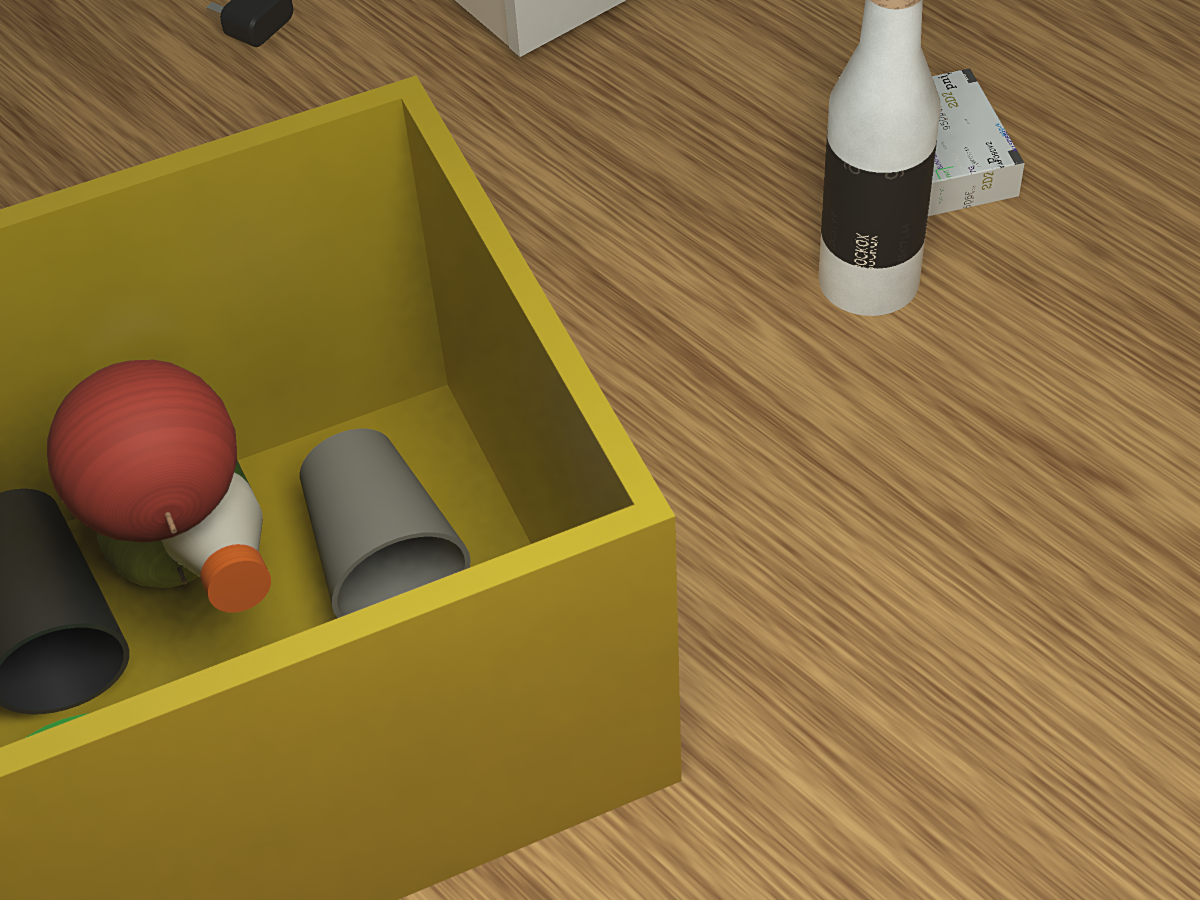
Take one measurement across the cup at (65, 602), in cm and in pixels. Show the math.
Real span ≈ 9.9 cm
Edges: (65, 518), (65, 709)
Span in pixels = 709 - 518 = 191 px
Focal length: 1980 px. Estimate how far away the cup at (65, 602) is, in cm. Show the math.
Depth = focal length * real span / span in pixels = 1980 * 9.9 / 191 = 102.6 cm
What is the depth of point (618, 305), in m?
1.177
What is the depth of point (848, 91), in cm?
105.4
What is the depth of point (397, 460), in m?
1.035
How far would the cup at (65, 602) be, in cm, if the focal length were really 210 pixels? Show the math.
Depth = focal length * real span / span in pixels = 210 * 9.9 / 191 = 10.9 cm
